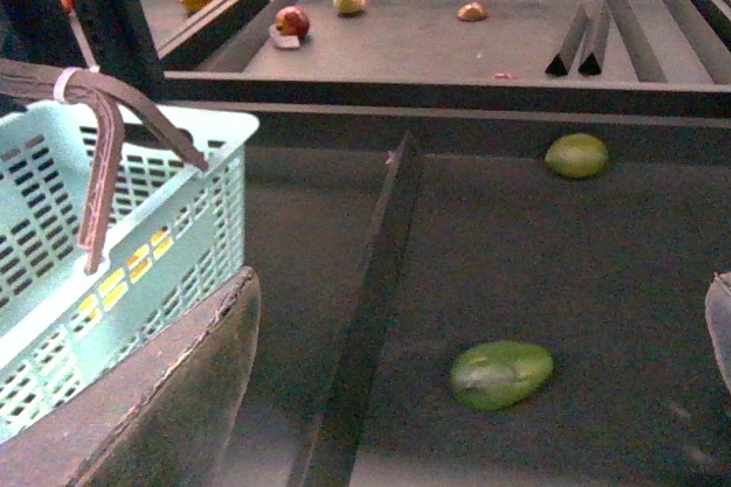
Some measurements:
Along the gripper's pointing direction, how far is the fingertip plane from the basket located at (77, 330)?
About 19.8 cm.
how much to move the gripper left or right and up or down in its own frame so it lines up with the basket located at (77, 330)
It's 26.5 cm left and 22.2 cm down in the gripper's frame.
